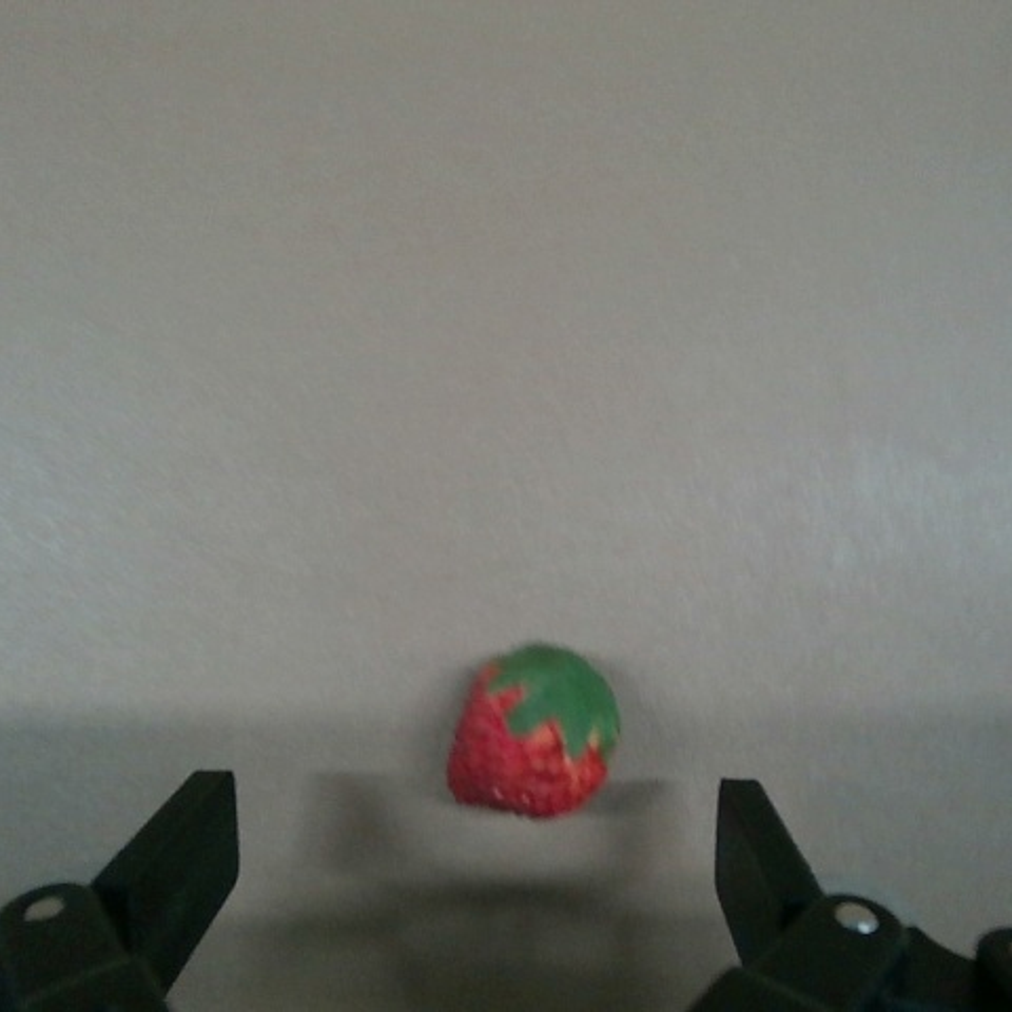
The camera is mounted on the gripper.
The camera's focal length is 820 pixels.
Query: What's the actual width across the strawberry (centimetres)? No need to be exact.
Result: The physical width of the strawberry comes out to 3 centimetres.
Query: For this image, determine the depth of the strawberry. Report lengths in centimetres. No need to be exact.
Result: The estimated depth of the strawberry from the camera is 15 centimetres.
